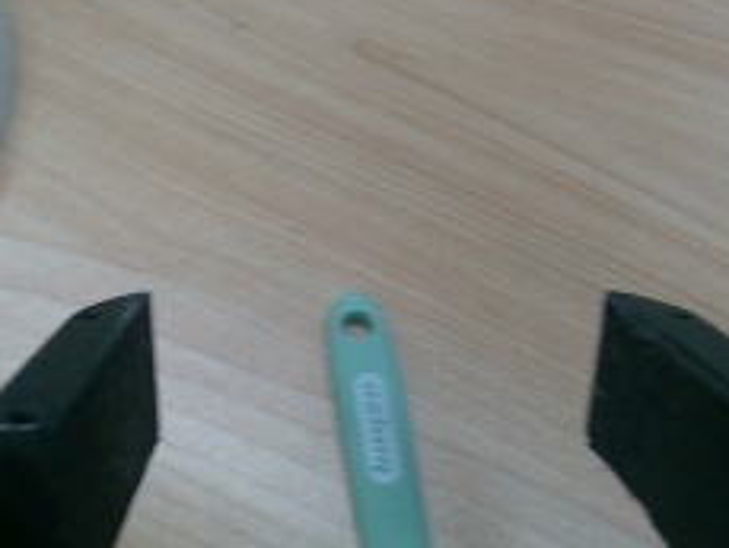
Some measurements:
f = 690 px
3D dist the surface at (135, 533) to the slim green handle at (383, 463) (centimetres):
6
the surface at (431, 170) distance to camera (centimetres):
19
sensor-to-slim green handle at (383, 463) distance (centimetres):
15
